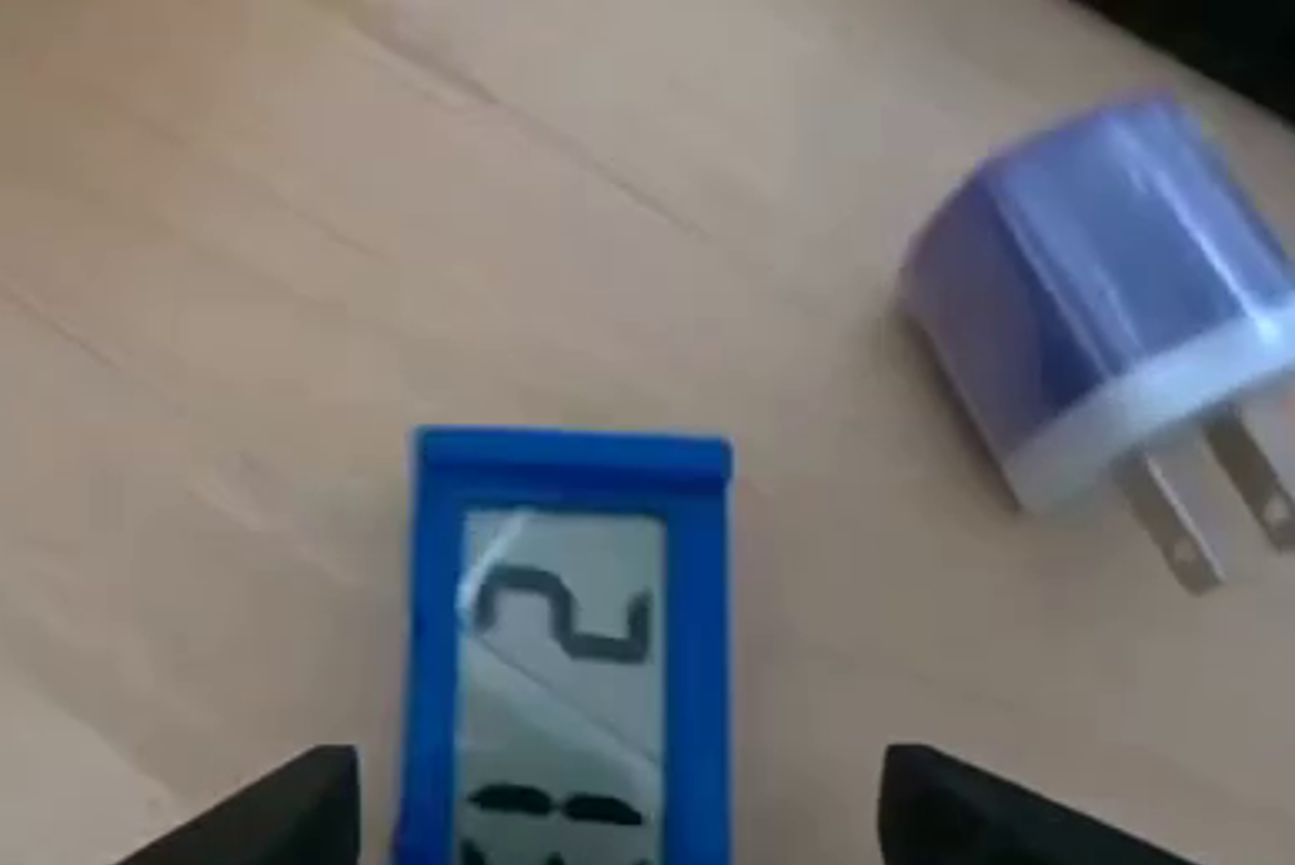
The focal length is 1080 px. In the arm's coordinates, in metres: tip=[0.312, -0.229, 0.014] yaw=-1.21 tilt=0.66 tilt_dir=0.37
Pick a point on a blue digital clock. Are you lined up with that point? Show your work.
Blue digital clock: at (569, 733)
Spot straight below the gripper: (615, 783)
Offset right in the image ≈ -0.005 m
Offset up in the image ≈ 0.005 m
Image right, in the arm's axes = (cos(yaw), sin(yaw)) = (cos(-1.21), sin(-1.21)) = (0.353, -0.936)
Image up, in the arm's axes = (-sin(yaw), cos(yaw)) = (0.936, 0.353)
Move = offset right × image right + offset up × image up = -0.005 × (0.353, -0.936) + 0.005 × (0.936, 0.353) = (0.003, 0.006) m
Target = tip + move = (0.312, -0.229) + (0.003, 0.006) = (0.315, -0.223) m
Length of the move = √(0.003² + 0.006²) = 0.007 m
Lined up (within 0.02 m)? 0.007 < 0.02, so yes
